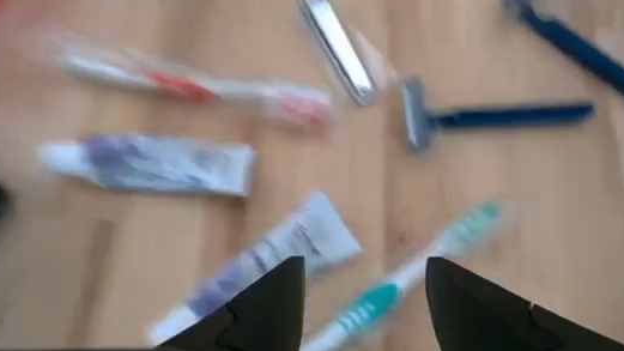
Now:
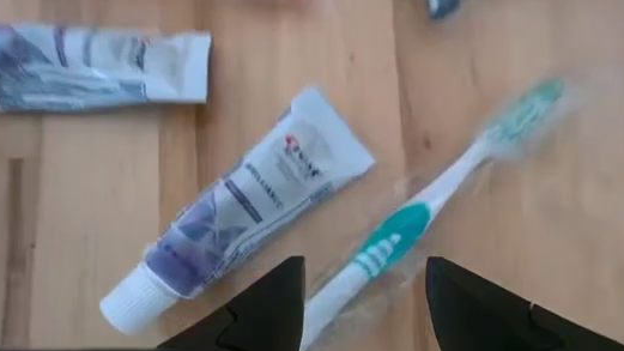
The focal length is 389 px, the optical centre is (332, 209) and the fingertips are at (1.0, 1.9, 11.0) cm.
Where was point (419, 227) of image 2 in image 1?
[390, 300]
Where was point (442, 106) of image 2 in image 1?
[415, 213]
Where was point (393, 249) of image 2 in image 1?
[368, 315]
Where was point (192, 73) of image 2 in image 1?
[237, 174]
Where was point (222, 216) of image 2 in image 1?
[245, 276]
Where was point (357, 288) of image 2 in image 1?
[339, 342]
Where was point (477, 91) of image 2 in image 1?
[443, 204]
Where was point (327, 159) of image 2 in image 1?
[326, 244]
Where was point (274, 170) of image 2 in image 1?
[286, 247]
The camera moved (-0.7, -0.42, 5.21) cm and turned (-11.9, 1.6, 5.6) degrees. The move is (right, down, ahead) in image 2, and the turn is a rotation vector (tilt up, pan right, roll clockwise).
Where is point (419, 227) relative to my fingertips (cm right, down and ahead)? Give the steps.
Same point in image 1: (390, 300)
Lens distortion: small
With the camera's turn undone = (390, 300) rotated by (11.9, -1.6, -5.6) degrees = (382, 212)
Disparity in x = 382 - 419 = -37 px
Pixels from centre = 382 - 332 = 50 px
Depth = (focal length * move right - pixels from centre * move ahead) / disparity = (389 * (-0.7) - 50 * 5.21) / (-37) = (-272.3 - 260.5) / (-37) = -532.8 / (-37) = 14.4 cm
Right of the camera = (x - centre x) * depth / focal length = (419 - 332) * 14.4 / 389 = 3.2 cm
Down from the camera = (y - centre y) * depth / focal length = (227 - 209) * 14.4 / 389 = 0.7 cm
Offset = (right, down, depth) - fingertips = (3.2, 0.7, 14.4) - (1.0, 1.9, 11.0) = (2.2, -1.2, 3.4) cm
Would the fingertips close on that exact spot? no
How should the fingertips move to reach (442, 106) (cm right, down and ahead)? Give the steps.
Same point in image 1: (415, 213)
Lens distortion: small
With the camera's turn undone = (415, 213) rotated by (11.9, -1.6, -5.6) degrees = (401, 124)
Disparity in x = 401 - 442 = -41 px
Pixels from centre = 401 - 332 = 69 px
Depth = (focal length * move right - pixels from centre * move ahead) / disparity = (389 * (-0.7) - 69 * 5.21) / (-41) = (-272.3 - 359.49) / (-41) = -631.79 / (-41) = 15.4 cm
Right of the camera = (x - centre x) * depth / focal length = (442 - 332) * 15.4 / 389 = 4.4 cm
Down from the camera = (y - centre y) * depth / focal length = (106 - 209) * 15.4 / 389 = -4.1 cm
Offset = (right, down, depth) - fingertips = (4.4, -4.1, 15.4) - (1.0, 1.9, 11.0) = (3.4, -6.0, 4.4) cm
Would the fingertips close on that exact spot? no
